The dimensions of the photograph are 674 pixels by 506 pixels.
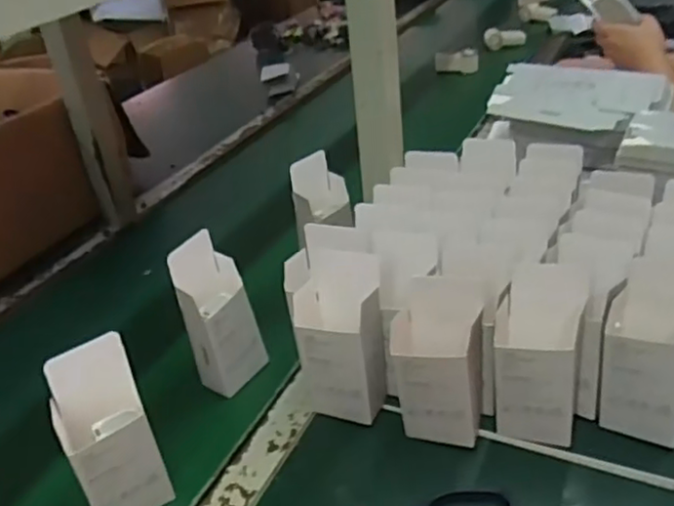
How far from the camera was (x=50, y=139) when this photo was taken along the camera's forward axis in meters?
0.918

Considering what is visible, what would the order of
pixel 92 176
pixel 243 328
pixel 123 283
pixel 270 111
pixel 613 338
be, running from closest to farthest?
1. pixel 613 338
2. pixel 243 328
3. pixel 123 283
4. pixel 92 176
5. pixel 270 111

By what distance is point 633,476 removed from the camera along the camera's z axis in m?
0.550

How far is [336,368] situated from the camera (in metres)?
0.598

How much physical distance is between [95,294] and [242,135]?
1.649 ft

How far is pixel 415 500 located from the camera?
0.542 meters

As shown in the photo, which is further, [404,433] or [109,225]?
[109,225]

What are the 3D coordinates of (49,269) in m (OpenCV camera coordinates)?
(-0.390, 0.022, 0.912)

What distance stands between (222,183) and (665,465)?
0.771 metres

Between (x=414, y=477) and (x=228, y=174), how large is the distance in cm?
69.4

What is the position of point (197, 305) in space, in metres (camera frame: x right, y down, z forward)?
(-0.131, 0.049, 0.630)

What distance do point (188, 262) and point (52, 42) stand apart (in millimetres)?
422

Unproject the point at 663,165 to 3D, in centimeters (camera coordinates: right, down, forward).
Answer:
(32.3, -8.6, 65.7)

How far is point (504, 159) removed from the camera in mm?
726

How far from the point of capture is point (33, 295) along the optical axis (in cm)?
86.8

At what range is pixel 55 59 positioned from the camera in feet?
2.873

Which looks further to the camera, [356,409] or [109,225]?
[109,225]

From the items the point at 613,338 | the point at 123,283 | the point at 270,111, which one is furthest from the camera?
the point at 270,111

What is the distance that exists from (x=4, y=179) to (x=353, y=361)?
0.569 meters

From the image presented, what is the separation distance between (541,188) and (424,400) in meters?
0.250

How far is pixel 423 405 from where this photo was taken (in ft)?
1.882

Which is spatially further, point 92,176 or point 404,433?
point 92,176

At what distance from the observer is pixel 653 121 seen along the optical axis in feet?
2.292
